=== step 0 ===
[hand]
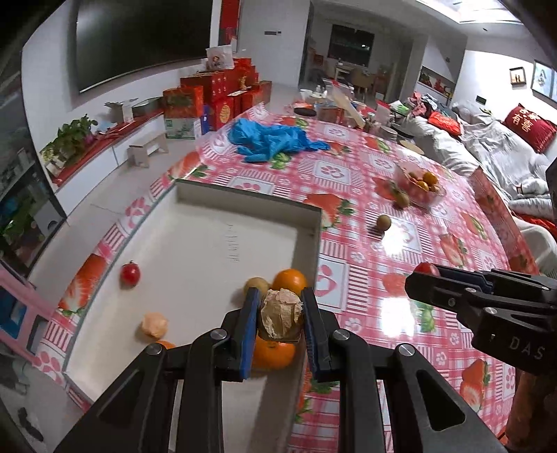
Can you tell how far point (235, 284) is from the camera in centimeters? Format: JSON {"result_cm": 21.9}
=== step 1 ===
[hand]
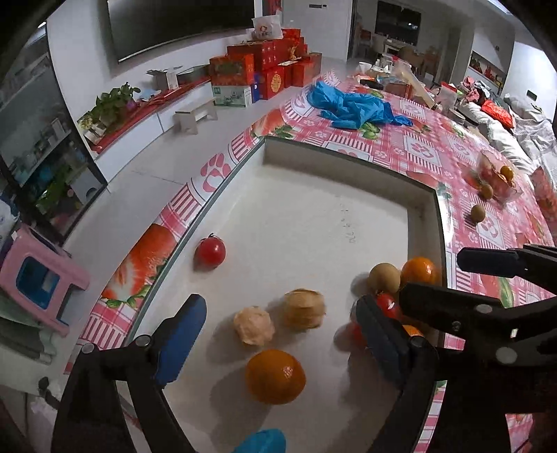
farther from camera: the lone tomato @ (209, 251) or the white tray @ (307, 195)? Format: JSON {"result": "white tray"}
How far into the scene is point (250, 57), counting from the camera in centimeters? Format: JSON {"result_cm": 123.2}
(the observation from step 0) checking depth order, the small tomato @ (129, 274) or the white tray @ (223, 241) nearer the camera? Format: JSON {"result": "small tomato"}
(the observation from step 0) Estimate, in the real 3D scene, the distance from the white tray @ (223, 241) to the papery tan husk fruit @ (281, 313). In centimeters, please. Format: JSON {"result_cm": 16.9}
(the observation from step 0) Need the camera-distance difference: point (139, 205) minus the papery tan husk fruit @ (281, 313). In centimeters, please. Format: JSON {"result_cm": 13.7}
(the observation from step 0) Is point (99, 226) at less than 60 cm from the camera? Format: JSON {"result": false}
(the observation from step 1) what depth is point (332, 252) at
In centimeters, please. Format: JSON {"result_cm": 18.5}
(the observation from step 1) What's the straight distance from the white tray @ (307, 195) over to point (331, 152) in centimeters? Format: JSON {"result_cm": 5.7}
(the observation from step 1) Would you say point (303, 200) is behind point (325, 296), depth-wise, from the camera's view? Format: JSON {"result": true}
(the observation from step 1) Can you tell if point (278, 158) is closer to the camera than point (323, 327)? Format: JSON {"result": false}
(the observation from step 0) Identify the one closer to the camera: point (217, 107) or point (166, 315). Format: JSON {"result": "point (166, 315)"}
